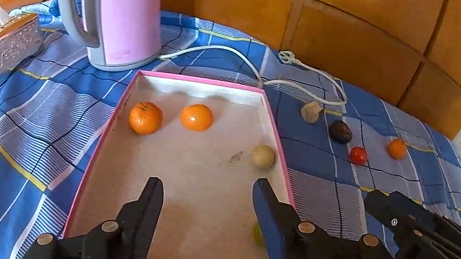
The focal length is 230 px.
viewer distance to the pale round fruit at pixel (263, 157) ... 0.243 meters
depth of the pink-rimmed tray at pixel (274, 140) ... 0.256 meters
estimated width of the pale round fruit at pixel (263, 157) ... 0.028 meters
